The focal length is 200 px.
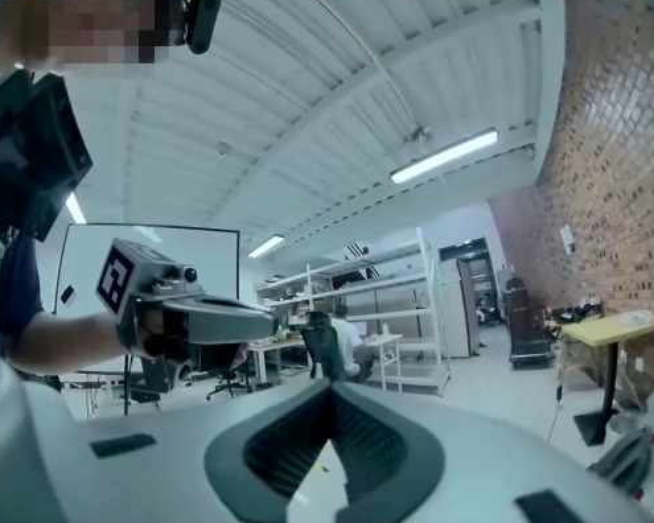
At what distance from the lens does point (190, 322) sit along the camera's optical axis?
152 millimetres

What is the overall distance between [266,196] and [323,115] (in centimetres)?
164.8

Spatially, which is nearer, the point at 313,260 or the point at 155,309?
the point at 155,309

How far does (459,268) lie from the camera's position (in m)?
3.210

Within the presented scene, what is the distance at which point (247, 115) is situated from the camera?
5.251 feet

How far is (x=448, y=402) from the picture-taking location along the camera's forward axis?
5.285 feet

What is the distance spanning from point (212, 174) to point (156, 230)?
5.185ft

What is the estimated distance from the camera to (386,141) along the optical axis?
2.094 metres

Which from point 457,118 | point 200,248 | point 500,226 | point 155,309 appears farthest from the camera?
point 500,226

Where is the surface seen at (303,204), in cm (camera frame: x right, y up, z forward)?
(-39.5, 95.9, 325.9)

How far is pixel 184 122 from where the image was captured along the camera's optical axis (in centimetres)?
147.1

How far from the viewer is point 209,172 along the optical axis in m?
2.210

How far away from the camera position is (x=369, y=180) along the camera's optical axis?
9.128ft

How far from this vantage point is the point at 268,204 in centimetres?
312.2

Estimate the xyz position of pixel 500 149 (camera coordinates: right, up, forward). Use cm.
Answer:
(225.2, 151.5, 194.6)

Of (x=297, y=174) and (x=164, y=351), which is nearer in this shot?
(x=164, y=351)

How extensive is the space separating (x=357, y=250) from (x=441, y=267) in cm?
316.7

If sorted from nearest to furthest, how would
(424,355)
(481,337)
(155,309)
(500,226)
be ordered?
(155,309), (424,355), (481,337), (500,226)

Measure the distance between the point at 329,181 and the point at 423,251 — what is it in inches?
62.62

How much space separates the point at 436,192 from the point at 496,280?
5.390 meters

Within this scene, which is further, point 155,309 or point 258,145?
point 258,145

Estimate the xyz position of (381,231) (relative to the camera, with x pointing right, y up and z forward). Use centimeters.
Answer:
(99.1, 55.3, 357.6)

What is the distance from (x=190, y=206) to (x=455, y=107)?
374.3 cm
